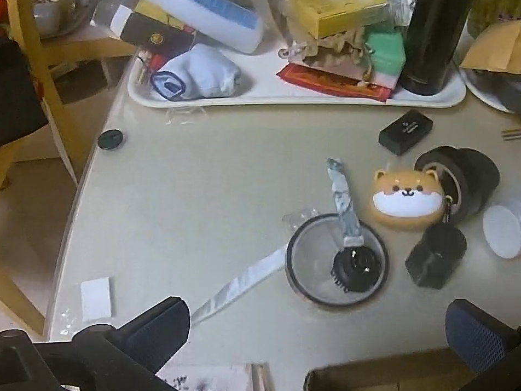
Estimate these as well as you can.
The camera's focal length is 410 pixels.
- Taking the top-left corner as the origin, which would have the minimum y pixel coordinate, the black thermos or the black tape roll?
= the black thermos
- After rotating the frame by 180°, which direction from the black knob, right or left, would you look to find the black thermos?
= left
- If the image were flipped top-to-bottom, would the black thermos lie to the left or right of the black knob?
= right
